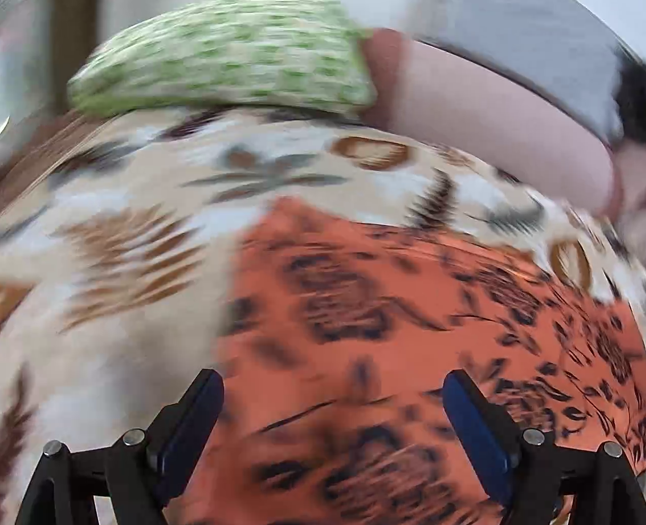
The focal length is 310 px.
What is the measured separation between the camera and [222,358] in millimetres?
148

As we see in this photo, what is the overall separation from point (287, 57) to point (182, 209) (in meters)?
0.303

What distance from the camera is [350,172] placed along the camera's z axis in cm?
39.2

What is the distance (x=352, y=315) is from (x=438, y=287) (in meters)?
0.086

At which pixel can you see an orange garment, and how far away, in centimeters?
(409, 345), 19.1 centimeters

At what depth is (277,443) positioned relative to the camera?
130 mm

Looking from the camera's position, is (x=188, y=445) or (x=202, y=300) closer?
(x=188, y=445)

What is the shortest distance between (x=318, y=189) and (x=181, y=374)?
248 mm

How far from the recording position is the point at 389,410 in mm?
157

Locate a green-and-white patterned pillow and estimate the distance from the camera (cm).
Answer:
[225,60], 38.6 cm

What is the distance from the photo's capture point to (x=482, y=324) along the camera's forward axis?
219mm

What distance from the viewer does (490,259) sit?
0.299 metres

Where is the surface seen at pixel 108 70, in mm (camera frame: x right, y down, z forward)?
(-337, -312, 336)

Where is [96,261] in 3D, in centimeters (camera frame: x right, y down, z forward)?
(-18.7, -0.5, 20.9)

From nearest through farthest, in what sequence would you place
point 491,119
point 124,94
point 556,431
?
point 556,431 → point 124,94 → point 491,119

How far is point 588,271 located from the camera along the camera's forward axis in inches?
15.09

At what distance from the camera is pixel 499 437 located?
0.214 ft

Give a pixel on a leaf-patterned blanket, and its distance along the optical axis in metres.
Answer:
(102, 254), 0.216 metres

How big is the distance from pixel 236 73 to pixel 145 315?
15.36 inches

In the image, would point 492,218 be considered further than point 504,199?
No

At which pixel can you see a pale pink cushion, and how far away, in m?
(495,121), 0.546 m
